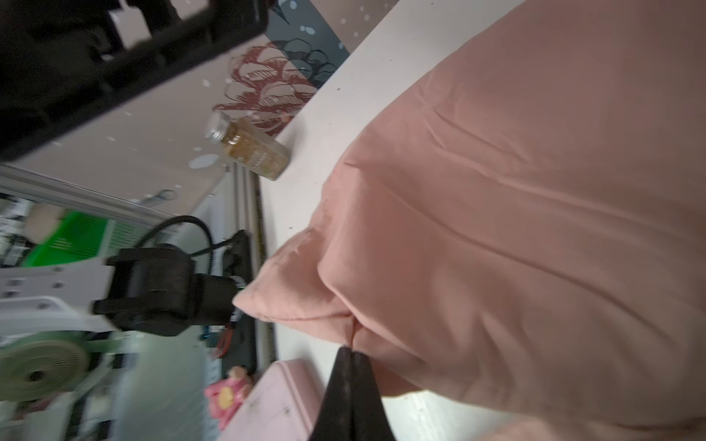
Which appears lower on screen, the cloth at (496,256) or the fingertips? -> The fingertips are lower in the picture.
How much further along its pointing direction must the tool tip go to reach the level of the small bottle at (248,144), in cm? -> That'd be 30.6 centimeters.
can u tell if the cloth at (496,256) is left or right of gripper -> I'd say right.
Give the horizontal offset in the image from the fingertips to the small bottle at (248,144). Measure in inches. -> 5.7 inches left.
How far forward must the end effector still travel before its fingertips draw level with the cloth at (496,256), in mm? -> It's 67 millimeters.
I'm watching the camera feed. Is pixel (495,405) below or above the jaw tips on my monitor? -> In the photo, pixel (495,405) is below the jaw tips.
